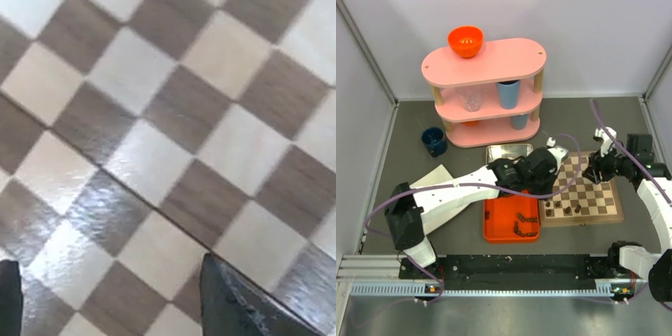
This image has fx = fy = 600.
> depth of the board at (249, 126)
Measure in centimeters. Number only.
27
> Is the separation between pixel (17, 208) and the camera under 40 cm?
yes
> How far is pixel (148, 266) from me, looking through this camera, in centimeters? Number only.
27
> how about pixel (257, 49), is it farther than 20 cm from the camera
yes
> Pixel (132, 312) is how far from the camera, in centimeters? Number only.
26
